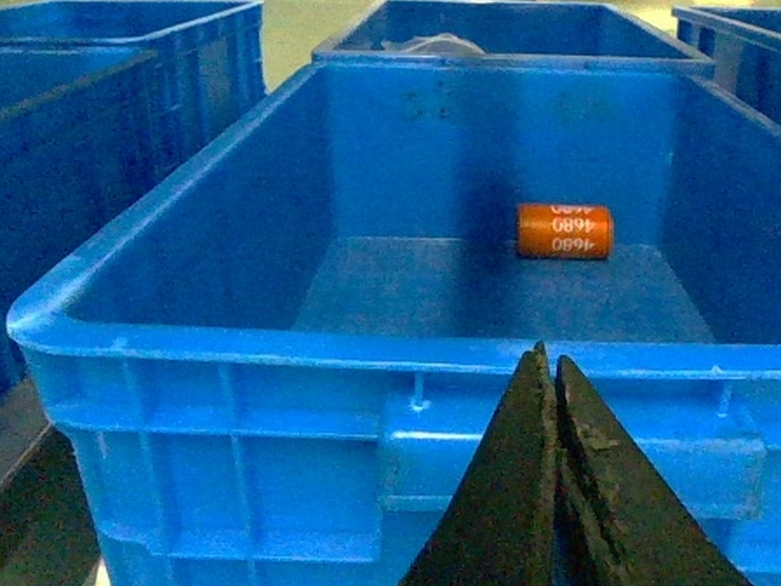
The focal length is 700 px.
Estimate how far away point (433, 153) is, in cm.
59.9
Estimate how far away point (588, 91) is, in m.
0.58
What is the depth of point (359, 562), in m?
0.21
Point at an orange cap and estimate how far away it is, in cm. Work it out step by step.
Location: (566, 232)
Edges: (516, 230), (612, 233)
Span in pixels = sqrt((612 - 516)**2 + (233 - 230)**2) = 96 px
Actual span ~ 7.9 cm
Depth = focal length * actual span / span in pixels = 700 * 7.9 / 96 = 57.6 cm
